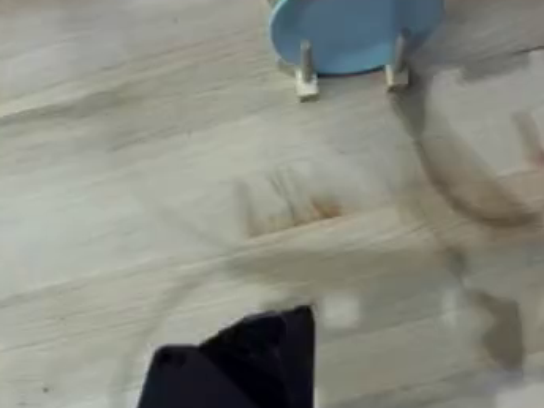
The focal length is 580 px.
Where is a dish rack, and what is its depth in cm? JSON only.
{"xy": [351, 68], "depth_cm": 42.8}
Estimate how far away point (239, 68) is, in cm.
44.6
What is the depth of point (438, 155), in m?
0.443
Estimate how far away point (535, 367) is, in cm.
43.7
